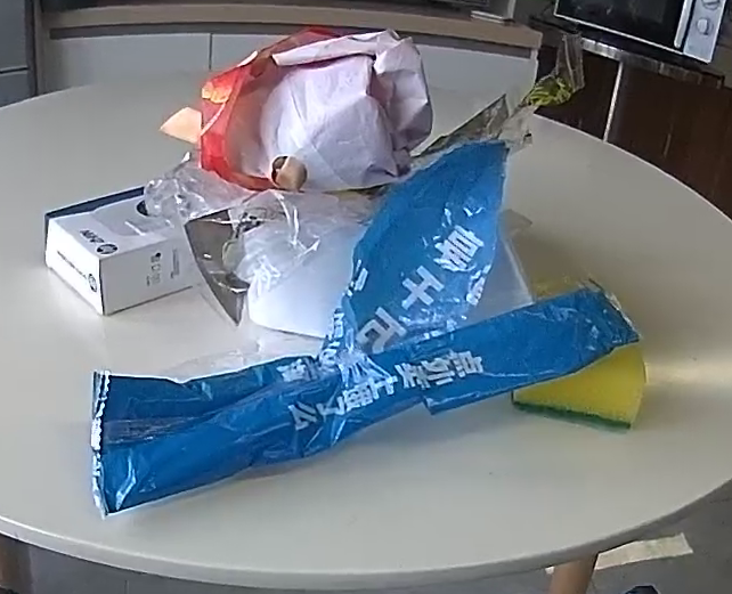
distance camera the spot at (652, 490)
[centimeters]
25.6 centimeters
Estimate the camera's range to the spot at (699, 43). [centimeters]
160.9 centimeters
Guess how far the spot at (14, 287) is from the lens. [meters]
0.342 meters
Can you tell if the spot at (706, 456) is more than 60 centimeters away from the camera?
No
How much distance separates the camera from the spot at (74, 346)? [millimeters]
302 millimeters
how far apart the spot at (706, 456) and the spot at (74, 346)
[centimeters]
29.0 centimeters
